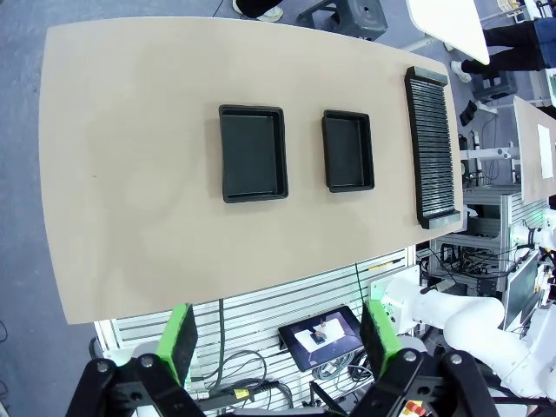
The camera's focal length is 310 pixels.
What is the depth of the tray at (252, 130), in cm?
64.0
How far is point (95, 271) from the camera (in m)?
0.512
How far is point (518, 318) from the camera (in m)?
1.604
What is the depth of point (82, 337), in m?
1.214
